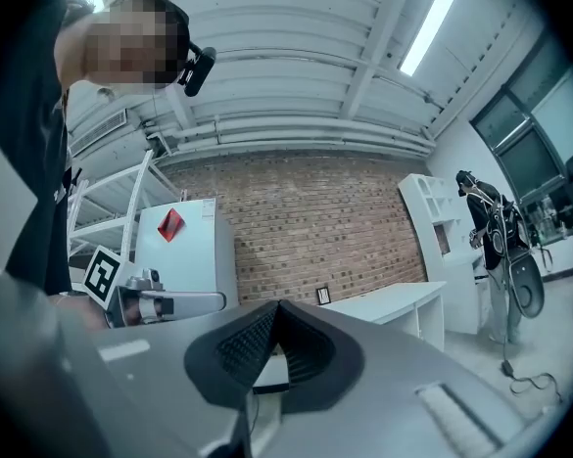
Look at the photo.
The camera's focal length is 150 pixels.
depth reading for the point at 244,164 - 1.65 metres
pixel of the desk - 394,300
